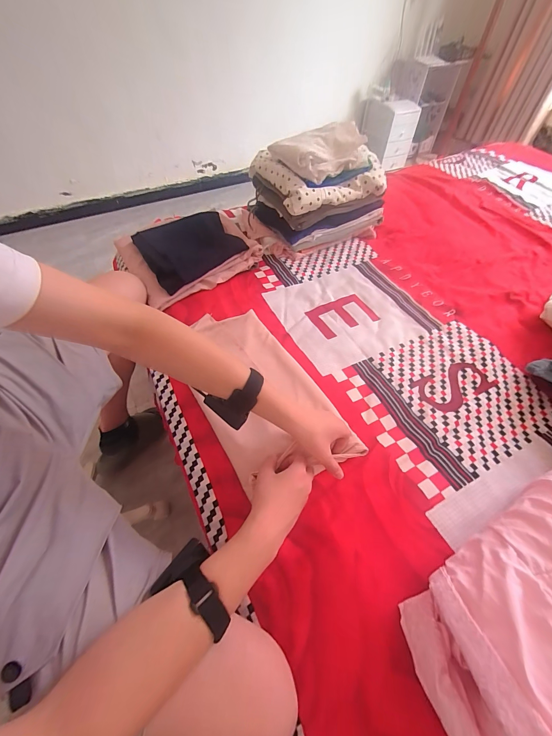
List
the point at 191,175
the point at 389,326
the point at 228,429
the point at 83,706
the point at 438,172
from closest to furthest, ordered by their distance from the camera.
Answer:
the point at 83,706
the point at 228,429
the point at 389,326
the point at 438,172
the point at 191,175

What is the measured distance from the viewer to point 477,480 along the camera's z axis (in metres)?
0.497

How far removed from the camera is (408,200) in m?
1.103

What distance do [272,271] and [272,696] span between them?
82.0cm

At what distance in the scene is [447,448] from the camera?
53.2 cm

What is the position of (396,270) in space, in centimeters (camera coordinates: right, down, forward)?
(35.3, -28.6, 85.4)

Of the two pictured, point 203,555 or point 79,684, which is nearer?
point 79,684

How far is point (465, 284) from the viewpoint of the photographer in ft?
2.663

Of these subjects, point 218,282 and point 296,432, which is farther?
point 218,282

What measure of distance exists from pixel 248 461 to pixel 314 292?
0.496 meters

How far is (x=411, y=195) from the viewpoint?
112.8 centimetres

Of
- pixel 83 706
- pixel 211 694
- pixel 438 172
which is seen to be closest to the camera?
pixel 83 706

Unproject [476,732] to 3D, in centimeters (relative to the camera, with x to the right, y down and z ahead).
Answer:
(18.8, 34.2, 27.2)

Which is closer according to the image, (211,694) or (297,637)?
(211,694)

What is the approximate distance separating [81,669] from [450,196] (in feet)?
4.990

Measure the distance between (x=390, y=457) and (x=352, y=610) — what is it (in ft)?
0.769

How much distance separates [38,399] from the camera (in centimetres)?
48.2

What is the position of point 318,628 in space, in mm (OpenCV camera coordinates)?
(56, 345, 384)

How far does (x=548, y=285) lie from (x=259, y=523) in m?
1.000

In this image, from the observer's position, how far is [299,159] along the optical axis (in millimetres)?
744

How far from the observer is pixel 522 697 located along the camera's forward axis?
0.823ft

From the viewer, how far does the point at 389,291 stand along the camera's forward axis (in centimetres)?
79.0

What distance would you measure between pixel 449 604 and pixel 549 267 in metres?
0.979
